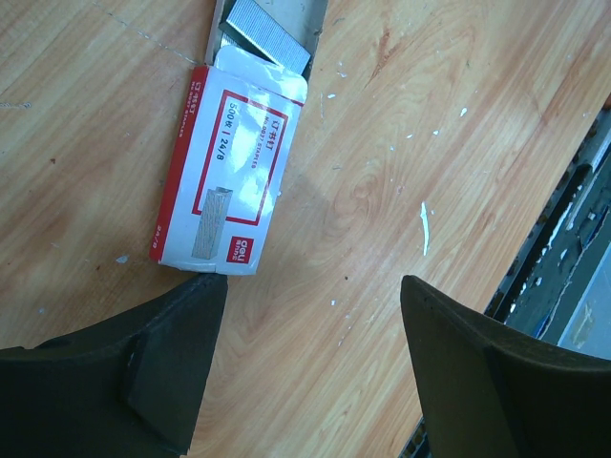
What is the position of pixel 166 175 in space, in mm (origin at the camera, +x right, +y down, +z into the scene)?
(-51, -20, 132)

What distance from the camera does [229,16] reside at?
121mm

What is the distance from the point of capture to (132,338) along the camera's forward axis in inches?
3.08

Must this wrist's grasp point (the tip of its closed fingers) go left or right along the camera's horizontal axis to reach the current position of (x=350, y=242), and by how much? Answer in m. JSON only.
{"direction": "right", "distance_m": 0.021}

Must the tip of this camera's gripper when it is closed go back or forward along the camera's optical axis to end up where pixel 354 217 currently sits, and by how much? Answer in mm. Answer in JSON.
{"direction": "forward", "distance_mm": 38}

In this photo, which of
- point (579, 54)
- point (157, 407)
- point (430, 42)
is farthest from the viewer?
point (579, 54)

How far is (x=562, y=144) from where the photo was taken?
294 millimetres

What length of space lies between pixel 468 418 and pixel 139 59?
137 millimetres

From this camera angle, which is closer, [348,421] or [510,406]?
[510,406]

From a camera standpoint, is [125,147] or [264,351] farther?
[264,351]

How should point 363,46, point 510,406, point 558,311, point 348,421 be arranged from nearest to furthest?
point 510,406, point 363,46, point 348,421, point 558,311

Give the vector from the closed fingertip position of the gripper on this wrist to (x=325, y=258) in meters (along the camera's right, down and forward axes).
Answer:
(0.007, -0.006, 0.033)

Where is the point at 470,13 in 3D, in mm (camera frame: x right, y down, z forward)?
(87, -119, 201)

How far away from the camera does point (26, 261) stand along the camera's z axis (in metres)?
0.11

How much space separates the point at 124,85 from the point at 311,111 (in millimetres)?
73

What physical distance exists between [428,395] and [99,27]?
0.15 meters

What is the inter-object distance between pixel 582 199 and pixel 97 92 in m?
0.39

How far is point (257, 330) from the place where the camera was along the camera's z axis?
0.556 feet

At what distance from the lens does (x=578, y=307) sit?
38.7 centimetres

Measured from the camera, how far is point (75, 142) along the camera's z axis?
0.11 m

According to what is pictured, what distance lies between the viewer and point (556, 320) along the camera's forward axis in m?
0.36

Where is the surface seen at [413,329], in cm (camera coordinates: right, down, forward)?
(3.5, 3.3, 12.6)

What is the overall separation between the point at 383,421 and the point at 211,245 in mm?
180

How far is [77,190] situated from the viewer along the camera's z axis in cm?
11.8

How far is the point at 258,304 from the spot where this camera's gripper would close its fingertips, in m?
0.03

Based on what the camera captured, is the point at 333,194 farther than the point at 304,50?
Yes

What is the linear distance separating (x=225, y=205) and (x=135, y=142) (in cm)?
3.6
